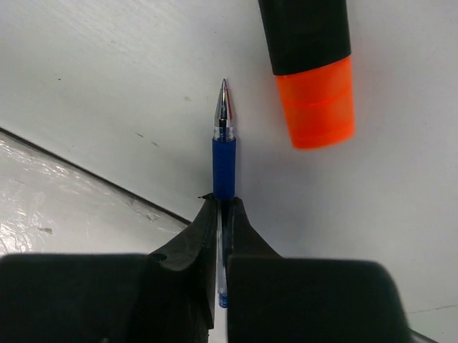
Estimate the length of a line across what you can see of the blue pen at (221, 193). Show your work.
Actual size ≈ 1.0 cm
Edges: (213, 193), (234, 193)
Size in the image = 234 - 213 = 21 px
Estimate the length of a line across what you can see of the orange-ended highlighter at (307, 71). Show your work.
Actual size ≈ 2.5 cm
Edges: (275, 75), (350, 67)
Size in the image = sqrt((350 - 275)^2 + (75 - 67)^2) = 75 px
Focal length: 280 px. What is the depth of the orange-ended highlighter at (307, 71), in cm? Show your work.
Depth = focal length * actual size / size in the image = 280 * 2.5 / 75 = 9.3 cm
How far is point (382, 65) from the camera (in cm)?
10.8
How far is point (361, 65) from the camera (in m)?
0.108
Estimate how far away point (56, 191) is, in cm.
14.0
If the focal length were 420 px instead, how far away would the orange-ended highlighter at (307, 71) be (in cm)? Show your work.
Depth = focal length * actual size / size in the image = 420 * 2.5 / 75 = 14.0 cm
